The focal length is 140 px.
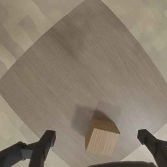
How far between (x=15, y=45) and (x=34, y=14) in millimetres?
68

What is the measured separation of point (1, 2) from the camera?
22.3 cm

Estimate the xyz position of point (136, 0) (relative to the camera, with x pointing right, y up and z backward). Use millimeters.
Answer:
(101, 158, -225)

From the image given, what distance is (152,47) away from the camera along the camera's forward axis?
23.7 cm

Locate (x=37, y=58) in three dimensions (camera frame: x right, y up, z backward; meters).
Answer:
(-0.080, 0.044, -0.238)

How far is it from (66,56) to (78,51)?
0.071 ft

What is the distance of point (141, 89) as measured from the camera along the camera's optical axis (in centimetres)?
24.6

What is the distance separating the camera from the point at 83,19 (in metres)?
0.230

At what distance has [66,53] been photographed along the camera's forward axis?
23.8 centimetres

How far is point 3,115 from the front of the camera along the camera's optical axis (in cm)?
25.2

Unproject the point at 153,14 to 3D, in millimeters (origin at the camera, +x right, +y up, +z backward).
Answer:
(135, 132, -229)

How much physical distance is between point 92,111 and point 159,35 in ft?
0.627

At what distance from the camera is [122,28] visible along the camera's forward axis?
9.14 inches

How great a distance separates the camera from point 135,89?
24.6cm

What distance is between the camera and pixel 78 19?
0.230 metres
